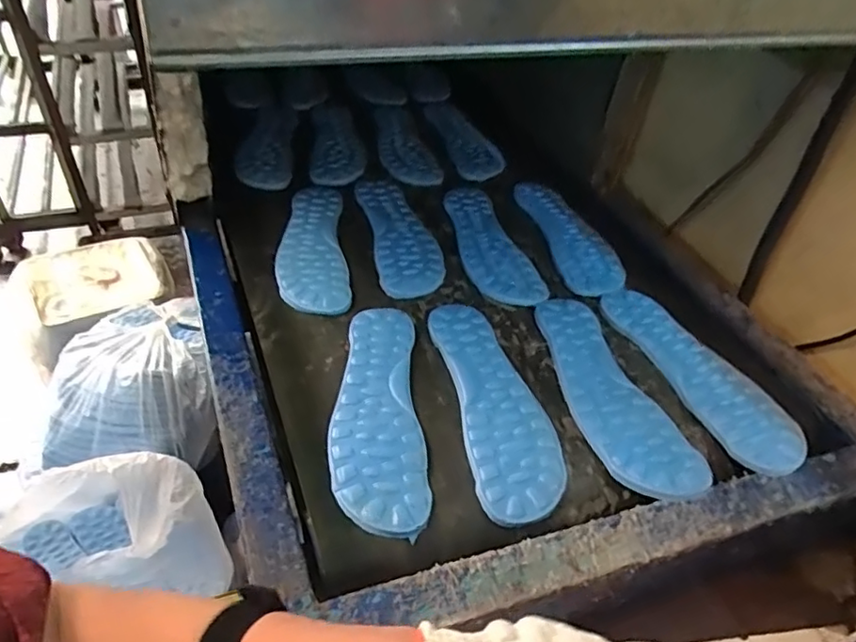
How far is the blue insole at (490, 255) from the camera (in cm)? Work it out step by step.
Opposite edges: (448, 191), (526, 307)
Physical size ≈ 17.5 cm
Apparent size = sqrt((526 - 448)^2 + (307 - 191)^2) = 140 px
Focal length ≈ 590 px
Distance = focal length * physical size / apparent size = 590 * 17.5 / 140 = 73.8 cm
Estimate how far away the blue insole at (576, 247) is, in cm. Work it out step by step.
Opposite edges: (532, 182), (600, 296)
Physical size ≈ 17.4 cm
Apparent size = sqrt((600 - 532)^2 + (296 - 182)^2) = 133 px
Distance = focal length * physical size / apparent size = 590 * 17.4 / 133 = 77.2 cm
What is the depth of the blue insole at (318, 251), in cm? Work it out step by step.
Opposite edges: (304, 188), (317, 315)
Physical size ≈ 15.5 cm
Apparent size = sqrt((317 - 304)^2 + (315 - 188)^2) = 128 px
Distance = focal length * physical size / apparent size = 590 * 15.5 / 128 = 71.4 cm
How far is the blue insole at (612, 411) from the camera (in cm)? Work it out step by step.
Opposite edges: (539, 304), (689, 498)
Physical size ≈ 23.9 cm
Apparent size = sqrt((689 - 539)^2 + (498 - 304)^2) = 245 px
Distance = focal length * physical size / apparent size = 590 * 23.9 / 245 = 57.6 cm
